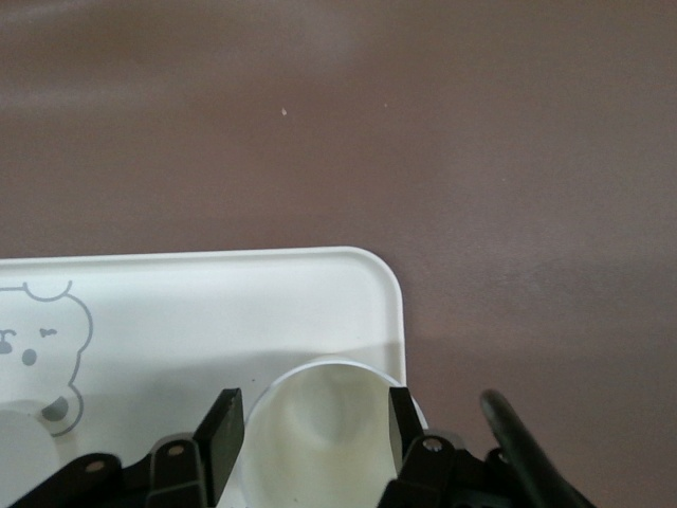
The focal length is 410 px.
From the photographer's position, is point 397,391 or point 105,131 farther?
point 105,131

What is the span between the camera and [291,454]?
0.217 meters

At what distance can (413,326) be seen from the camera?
0.819 feet

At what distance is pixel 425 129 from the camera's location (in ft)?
0.858

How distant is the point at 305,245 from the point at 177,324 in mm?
90

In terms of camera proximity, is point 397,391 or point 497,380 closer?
point 397,391

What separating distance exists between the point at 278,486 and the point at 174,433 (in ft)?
0.271

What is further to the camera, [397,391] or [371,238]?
[371,238]

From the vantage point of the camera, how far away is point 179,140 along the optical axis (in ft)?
0.847

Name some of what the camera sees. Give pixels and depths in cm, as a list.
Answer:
- white cup (317, 430): 23.2 cm

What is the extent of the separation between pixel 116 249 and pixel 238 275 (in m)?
0.078

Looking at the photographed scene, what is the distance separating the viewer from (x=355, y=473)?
8.45 inches

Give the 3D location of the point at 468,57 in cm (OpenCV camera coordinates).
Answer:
(8.3, -13.0, 26.7)

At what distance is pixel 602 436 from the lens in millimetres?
245

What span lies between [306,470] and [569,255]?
20.2 cm

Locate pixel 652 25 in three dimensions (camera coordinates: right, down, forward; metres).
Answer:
(0.207, -0.153, 0.271)

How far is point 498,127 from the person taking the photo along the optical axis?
0.263 meters

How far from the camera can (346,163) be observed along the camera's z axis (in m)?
0.259
